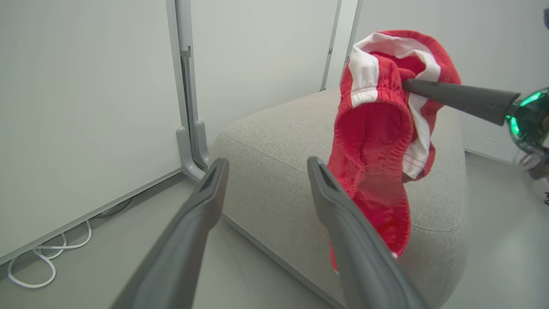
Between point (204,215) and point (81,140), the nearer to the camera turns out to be point (204,215).
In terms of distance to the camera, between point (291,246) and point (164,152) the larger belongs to point (164,152).
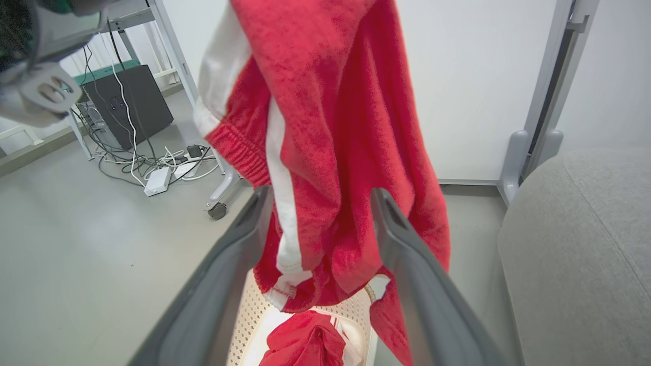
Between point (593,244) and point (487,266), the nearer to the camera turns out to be point (593,244).
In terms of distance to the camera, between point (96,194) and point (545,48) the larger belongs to point (96,194).
